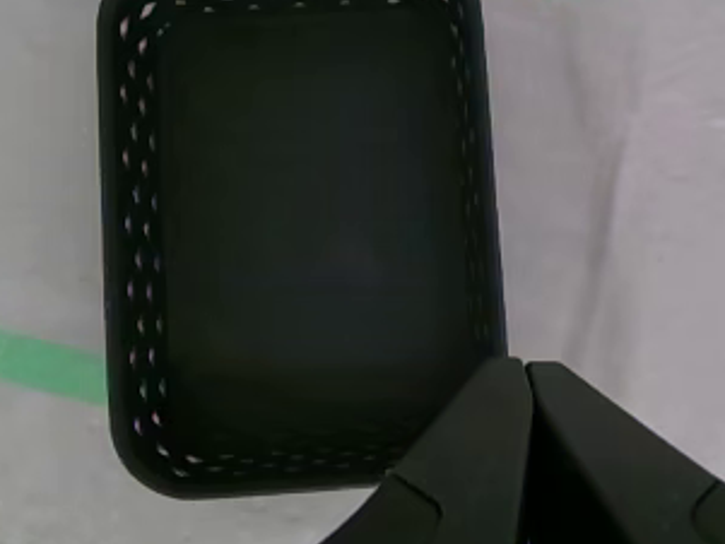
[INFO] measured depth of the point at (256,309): 382mm
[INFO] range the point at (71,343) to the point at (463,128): 179mm
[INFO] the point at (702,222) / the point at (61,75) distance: 271mm
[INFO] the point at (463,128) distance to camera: 368mm
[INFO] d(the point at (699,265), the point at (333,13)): 185mm
